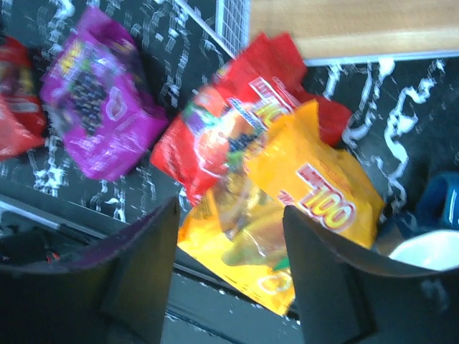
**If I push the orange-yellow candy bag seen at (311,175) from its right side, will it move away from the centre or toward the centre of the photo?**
Toward the centre

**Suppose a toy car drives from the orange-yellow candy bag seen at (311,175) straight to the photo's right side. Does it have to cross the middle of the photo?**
No

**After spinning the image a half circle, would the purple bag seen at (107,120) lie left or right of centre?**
Right

